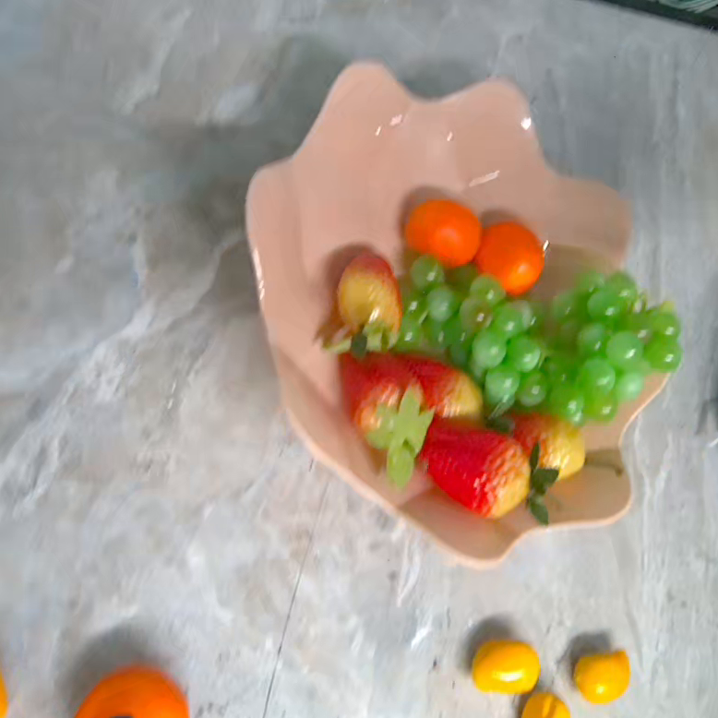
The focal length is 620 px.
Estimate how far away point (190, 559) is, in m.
0.282
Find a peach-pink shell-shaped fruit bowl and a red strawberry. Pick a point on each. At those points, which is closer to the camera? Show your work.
Peach-pink shell-shaped fruit bowl: at (391, 151), depth: about 34.9 cm
Red strawberry: at (477, 463), depth: about 30.3 cm
Compare the depths: 30.3 < 34.9
Closer: red strawberry
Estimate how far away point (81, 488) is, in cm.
26.8
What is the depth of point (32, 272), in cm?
27.8
